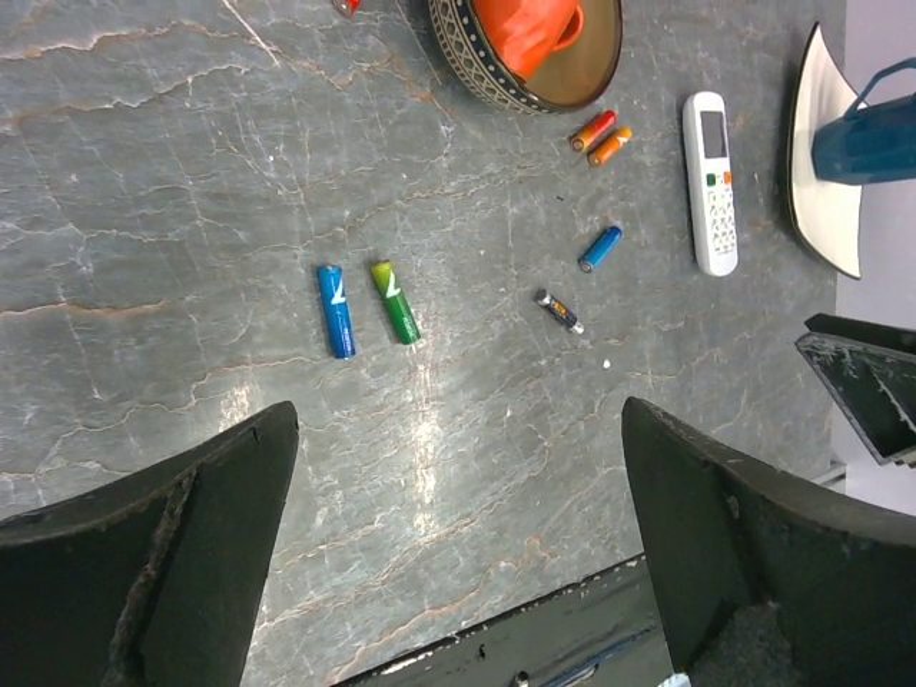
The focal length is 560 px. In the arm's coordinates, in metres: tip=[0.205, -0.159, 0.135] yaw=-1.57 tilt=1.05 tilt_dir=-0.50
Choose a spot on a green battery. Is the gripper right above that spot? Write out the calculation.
Green battery: at (382, 271)
Going straight down, the gripper lands at: (277, 389)
Gap right in the image ≈ 0.049 m
Gap up in the image ≈ 0.054 m
Image right, in the arm's axes = (cos(yaw), sin(yaw)) = (cos(-1.57), sin(-1.57)) = (0.001, -1.000)
Image up, in the arm's axes = (-sin(yaw), cos(yaw)) = (1.000, 0.001)
Move = gap right × image right + gap up × image up = 0.049 × (0.001, -1.000) + 0.054 × (1.000, 0.001) = (0.054, -0.049) m
Target = tip + move = (0.205, -0.159) + (0.054, -0.049) = (0.259, -0.208) m
Length of the move = √(0.054² + (-0.049)²) = 0.073 m
Lined up (within 0.02 m)? 0.073 ≥ 0.02, so no
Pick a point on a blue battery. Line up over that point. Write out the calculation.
Blue battery: at (335, 307)
Going straight down, the gripper lands at: (277, 389)
Gap right in the image ≈ 0.024 m
Gap up in the image ≈ 0.037 m
Image right, in the arm's axes = (cos(yaw), sin(yaw)) = (cos(-1.57), sin(-1.57)) = (0.001, -1.000)
Image up, in the arm's axes = (-sin(yaw), cos(yaw)) = (1.000, 0.001)
Move = gap right × image right + gap up × image up = 0.024 × (0.001, -1.000) + 0.037 × (1.000, 0.001) = (0.037, -0.024) m
Target = tip + move = (0.205, -0.159) + (0.037, -0.024) = (0.242, -0.183) m
Length of the move = √(0.037² + (-0.024)²) = 0.044 m
Lined up already (within 0.02 m)? 0.044 ≥ 0.02, so no
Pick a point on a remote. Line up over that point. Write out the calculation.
Remote: at (704, 108)
Going straight down, the gripper lands at: (277, 389)
Gap right in the image ≈ 0.332 m
Gap up in the image ≈ 0.202 m
Image right, in the arm's axes = (cos(yaw), sin(yaw)) = (cos(-1.57), sin(-1.57)) = (0.001, -1.000)
Image up, in the arm's axes = (-sin(yaw), cos(yaw)) = (1.000, 0.001)
Move = gap right × image right + gap up × image up = 0.332 × (0.001, -1.000) + 0.202 × (1.000, 0.001) = (0.202, -0.332) m
Target = tip + move = (0.205, -0.159) + (0.202, -0.332) = (0.407, -0.491) m
Length of the move = √(0.202² + (-0.332)²) = 0.389 m
Lined up already (within 0.02 m)? 0.389 ≥ 0.02, so no
